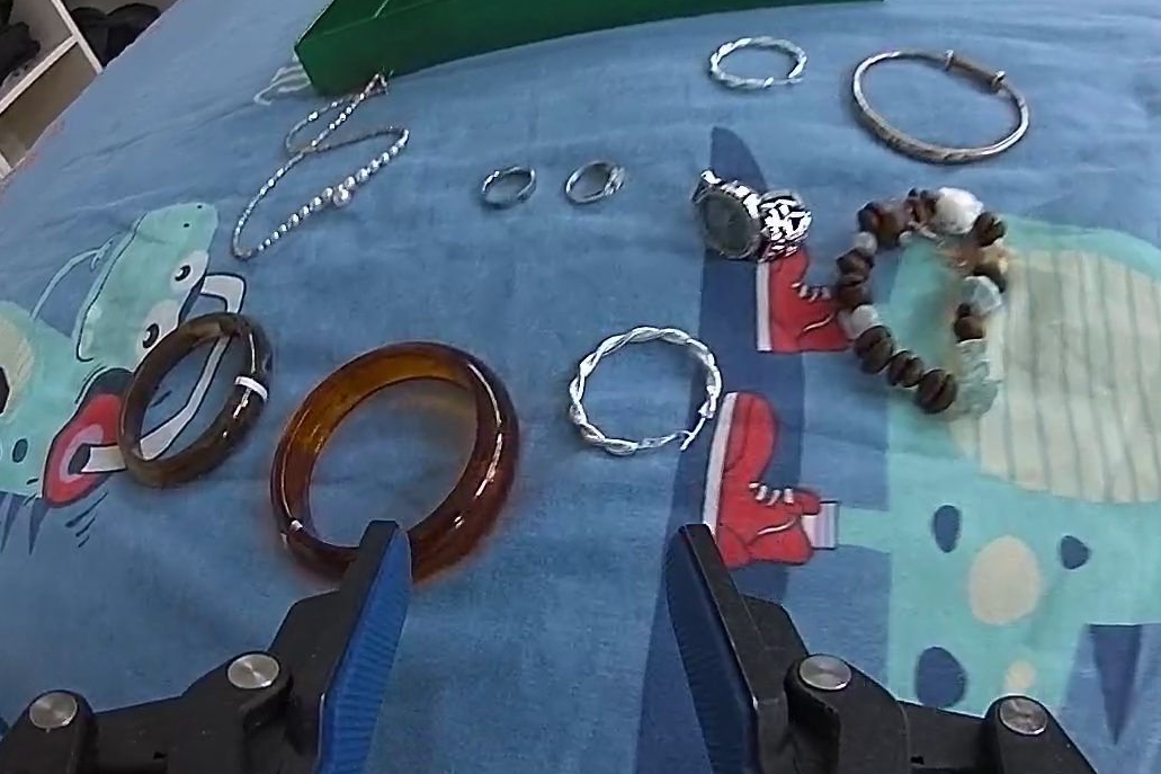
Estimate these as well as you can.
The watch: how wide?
0.8 inches.

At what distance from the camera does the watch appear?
7.5 inches.

